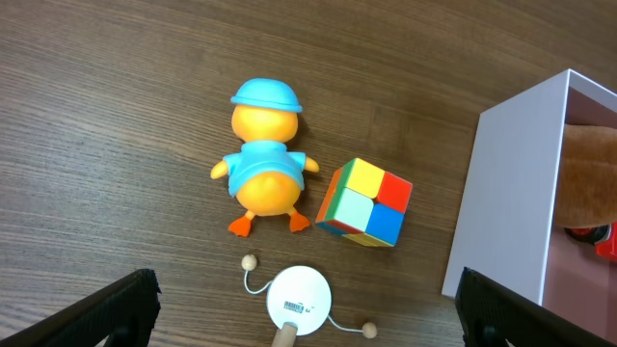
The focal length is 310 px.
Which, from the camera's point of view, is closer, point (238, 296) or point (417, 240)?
point (238, 296)

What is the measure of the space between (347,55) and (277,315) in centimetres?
24.2

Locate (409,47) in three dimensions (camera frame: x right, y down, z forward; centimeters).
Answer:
(10.5, -13.3, 32.7)

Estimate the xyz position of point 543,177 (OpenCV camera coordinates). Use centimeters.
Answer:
(17.2, 0.3, 22.7)

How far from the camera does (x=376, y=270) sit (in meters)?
0.267

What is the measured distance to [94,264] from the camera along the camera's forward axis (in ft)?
0.714

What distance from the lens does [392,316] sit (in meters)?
0.261

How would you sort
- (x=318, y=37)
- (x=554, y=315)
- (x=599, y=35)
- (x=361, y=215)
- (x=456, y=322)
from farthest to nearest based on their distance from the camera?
(x=599, y=35) → (x=318, y=37) → (x=456, y=322) → (x=361, y=215) → (x=554, y=315)

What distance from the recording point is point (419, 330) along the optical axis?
26.5 centimetres

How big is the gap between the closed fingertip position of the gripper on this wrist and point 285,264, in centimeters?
16.0

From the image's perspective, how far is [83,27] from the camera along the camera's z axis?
251 mm

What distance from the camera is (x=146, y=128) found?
0.246 metres

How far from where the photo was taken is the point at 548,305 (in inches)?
11.79

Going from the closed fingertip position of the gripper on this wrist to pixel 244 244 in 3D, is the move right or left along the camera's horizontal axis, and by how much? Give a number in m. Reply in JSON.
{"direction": "left", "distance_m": 0.050}

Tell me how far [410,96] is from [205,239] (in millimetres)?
234

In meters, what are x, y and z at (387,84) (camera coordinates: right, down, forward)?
(0.077, -0.089, 0.310)

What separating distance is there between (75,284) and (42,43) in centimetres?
18.5

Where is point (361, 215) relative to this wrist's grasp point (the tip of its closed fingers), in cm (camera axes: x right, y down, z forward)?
(3.7, -0.5, 12.4)

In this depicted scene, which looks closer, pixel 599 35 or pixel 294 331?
pixel 294 331

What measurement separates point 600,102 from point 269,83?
26.5 centimetres

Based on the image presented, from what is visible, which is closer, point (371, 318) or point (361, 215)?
point (361, 215)

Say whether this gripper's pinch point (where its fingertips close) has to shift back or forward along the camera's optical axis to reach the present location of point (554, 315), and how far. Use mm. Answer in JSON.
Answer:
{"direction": "back", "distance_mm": 30}

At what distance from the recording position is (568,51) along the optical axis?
38.8cm

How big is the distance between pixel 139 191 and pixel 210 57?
0.128 m

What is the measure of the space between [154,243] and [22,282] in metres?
0.083

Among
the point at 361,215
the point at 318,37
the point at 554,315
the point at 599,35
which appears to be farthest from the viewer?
the point at 599,35

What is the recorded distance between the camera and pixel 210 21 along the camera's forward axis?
0.279 m
